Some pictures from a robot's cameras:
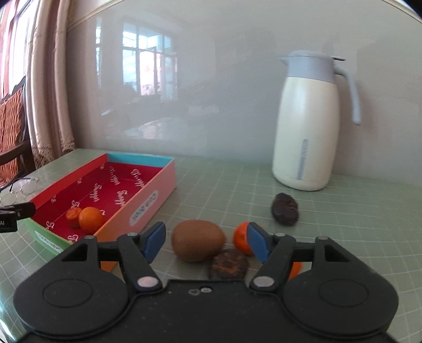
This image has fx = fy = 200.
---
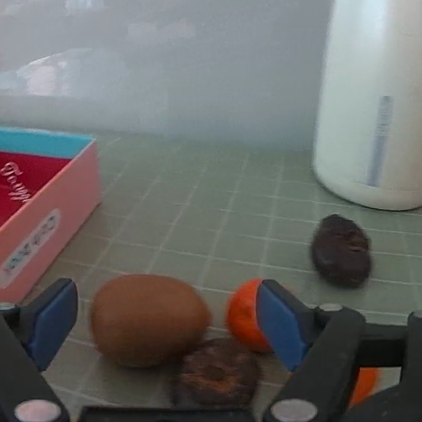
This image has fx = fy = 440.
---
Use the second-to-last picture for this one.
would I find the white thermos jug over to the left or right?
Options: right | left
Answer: right
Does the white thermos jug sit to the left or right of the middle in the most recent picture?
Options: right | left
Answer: right
